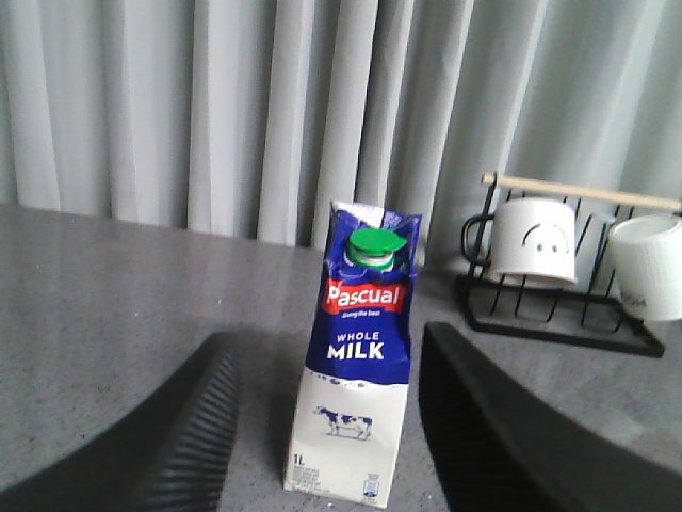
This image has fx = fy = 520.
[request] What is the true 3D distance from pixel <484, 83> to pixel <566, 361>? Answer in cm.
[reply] Around 36.9 centimetres
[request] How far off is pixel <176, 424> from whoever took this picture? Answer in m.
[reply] Around 0.079 metres
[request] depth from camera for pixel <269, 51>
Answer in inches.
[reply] Around 27.9 inches
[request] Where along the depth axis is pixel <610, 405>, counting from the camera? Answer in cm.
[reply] Around 52.5 centimetres
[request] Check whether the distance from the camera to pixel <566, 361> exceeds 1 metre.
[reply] No
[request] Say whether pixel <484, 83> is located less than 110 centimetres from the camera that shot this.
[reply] Yes
